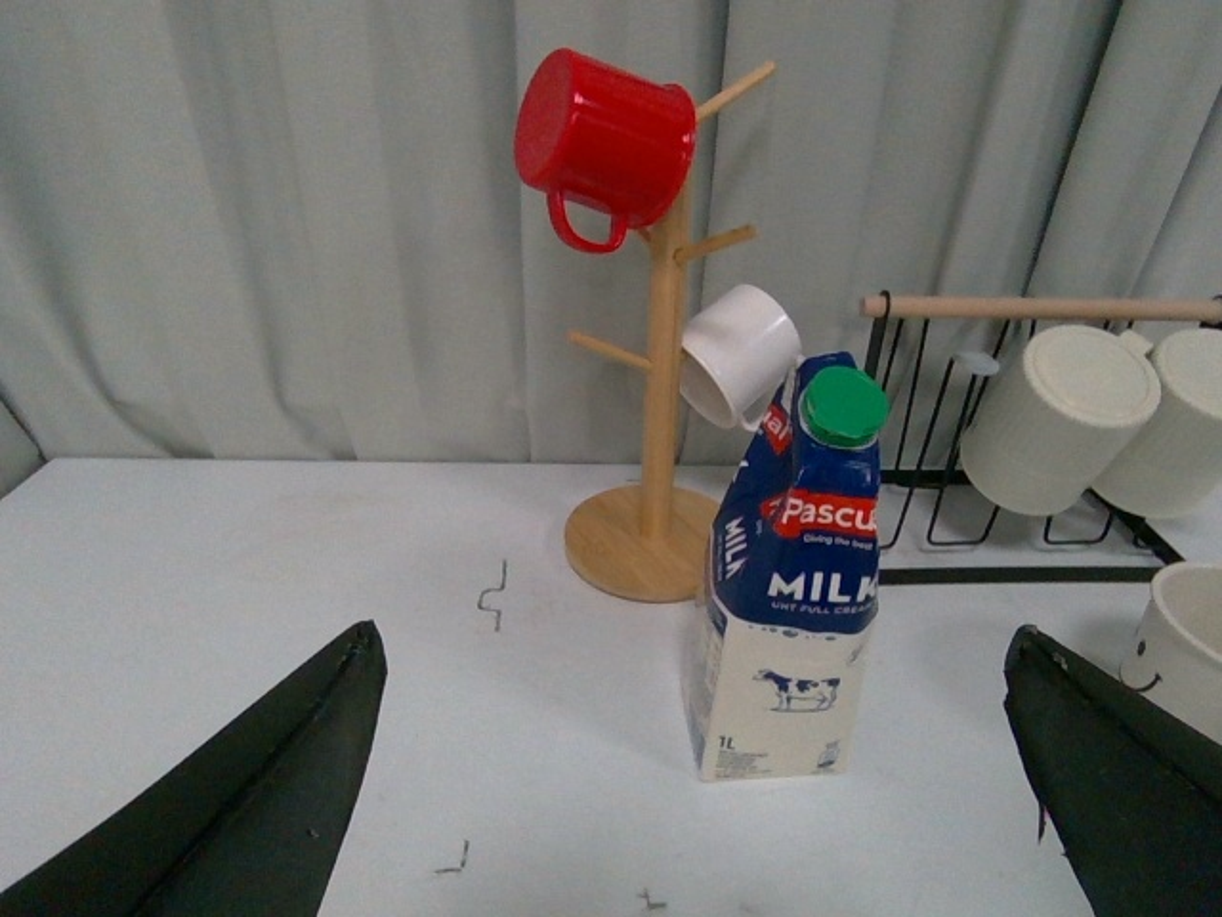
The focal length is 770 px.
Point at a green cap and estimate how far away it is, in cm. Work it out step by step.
Pixel: (846, 409)
Opposite edges: (813, 378), (874, 439)
Size in pixels = sqrt((874 - 813)^2 + (439 - 378)^2) = 86 px
True size ≈ 3.2 cm
Distance = focal length * true size / size in pixels = 770 * 3.2 / 86 = 28.7 cm
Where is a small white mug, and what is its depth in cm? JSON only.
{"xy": [1173, 663], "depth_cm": 36.0}
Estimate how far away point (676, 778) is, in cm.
38.5
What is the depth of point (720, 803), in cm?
37.4
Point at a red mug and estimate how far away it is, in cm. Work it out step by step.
Pixel: (604, 142)
Opposite edges: (570, 244), (626, 74)
Size in pixels = sqrt((626 - 570)^2 + (244 - 74)^2) = 179 px
True size ≈ 8.4 cm
Distance = focal length * true size / size in pixels = 770 * 8.4 / 179 = 36.1 cm
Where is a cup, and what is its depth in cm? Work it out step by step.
Pixel: (739, 344)
Opposite edges: (699, 412), (771, 299)
Size in pixels = sqrt((771 - 699)^2 + (412 - 299)^2) = 134 px
True size ≈ 8.9 cm
Distance = focal length * true size / size in pixels = 770 * 8.9 / 134 = 51.1 cm
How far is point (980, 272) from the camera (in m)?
0.540
